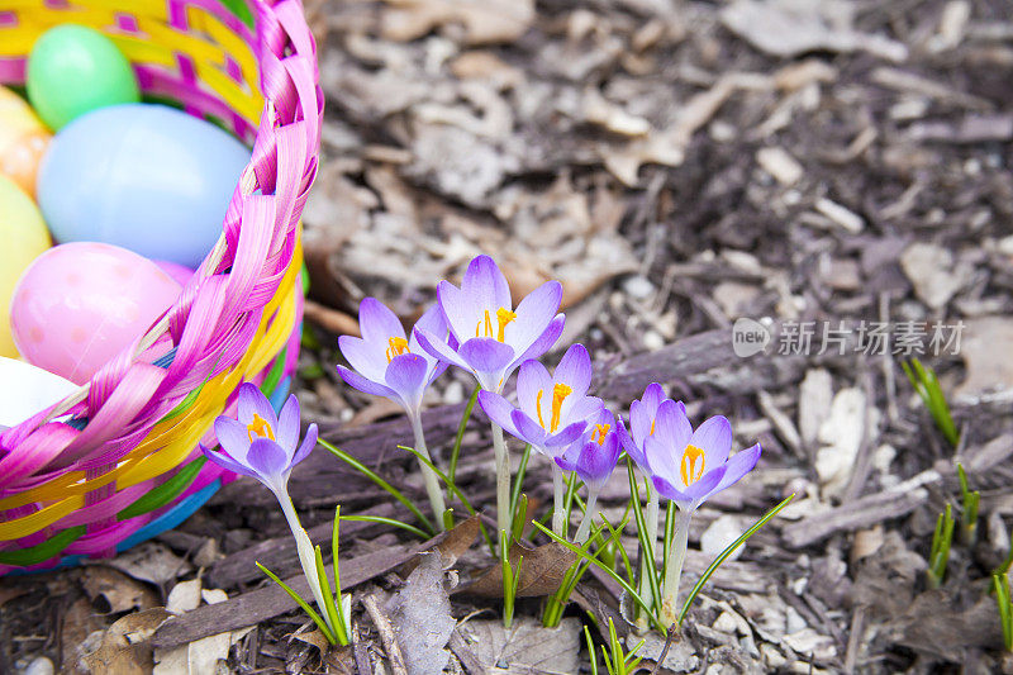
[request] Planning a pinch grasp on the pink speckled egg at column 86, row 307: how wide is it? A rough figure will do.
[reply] Something like 4cm.
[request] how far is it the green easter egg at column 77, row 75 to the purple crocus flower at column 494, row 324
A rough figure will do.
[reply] Best guess: 21cm.
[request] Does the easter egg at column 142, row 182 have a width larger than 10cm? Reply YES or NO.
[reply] NO.
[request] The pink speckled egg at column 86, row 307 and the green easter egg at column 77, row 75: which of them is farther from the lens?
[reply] My answer is the green easter egg.
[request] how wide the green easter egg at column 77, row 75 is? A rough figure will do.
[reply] 4cm or so.
